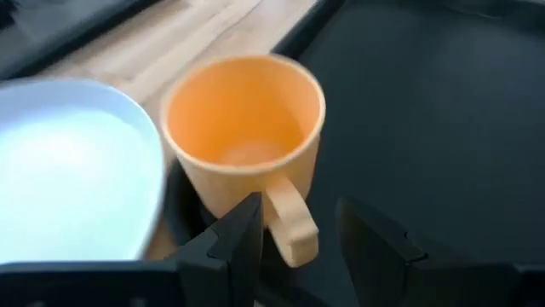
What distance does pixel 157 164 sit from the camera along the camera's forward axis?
0.240m

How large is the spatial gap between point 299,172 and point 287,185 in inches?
0.45

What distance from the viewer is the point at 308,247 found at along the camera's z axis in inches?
5.61

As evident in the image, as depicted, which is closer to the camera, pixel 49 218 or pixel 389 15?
pixel 49 218

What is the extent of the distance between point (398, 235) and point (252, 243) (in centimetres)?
4.0

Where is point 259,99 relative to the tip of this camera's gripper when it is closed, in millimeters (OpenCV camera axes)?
(-21, -59, 83)

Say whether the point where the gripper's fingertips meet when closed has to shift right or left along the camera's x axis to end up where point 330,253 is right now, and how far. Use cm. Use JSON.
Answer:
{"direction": "right", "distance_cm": 3.3}

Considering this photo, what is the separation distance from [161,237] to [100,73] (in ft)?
0.754

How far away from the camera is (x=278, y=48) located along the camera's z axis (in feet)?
1.039

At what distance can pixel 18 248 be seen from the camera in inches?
8.44

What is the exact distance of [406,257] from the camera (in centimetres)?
6.0

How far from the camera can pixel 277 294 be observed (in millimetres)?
181

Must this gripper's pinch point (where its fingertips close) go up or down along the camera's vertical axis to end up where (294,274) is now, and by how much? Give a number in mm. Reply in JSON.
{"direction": "down", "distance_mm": 67}

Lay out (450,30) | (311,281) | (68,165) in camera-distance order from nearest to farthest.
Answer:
(311,281) < (68,165) < (450,30)

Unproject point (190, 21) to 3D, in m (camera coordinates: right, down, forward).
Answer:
(-0.118, -0.187, 0.381)

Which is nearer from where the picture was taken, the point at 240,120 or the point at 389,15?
the point at 240,120

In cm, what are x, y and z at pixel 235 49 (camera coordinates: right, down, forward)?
(-5.0, -13.6, 34.9)

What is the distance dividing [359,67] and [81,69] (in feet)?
1.094

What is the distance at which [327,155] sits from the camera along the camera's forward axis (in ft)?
0.850

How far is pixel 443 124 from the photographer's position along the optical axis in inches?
11.04

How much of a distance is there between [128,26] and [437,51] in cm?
40.8

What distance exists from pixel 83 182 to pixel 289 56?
0.815 ft

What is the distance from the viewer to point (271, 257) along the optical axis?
206mm

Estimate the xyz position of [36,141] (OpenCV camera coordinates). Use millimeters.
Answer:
(-238, -15, 271)

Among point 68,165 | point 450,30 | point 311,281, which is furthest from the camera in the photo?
point 450,30

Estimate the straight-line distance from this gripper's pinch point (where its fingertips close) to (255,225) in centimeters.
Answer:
3.0

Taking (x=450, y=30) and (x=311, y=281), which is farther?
(x=450, y=30)
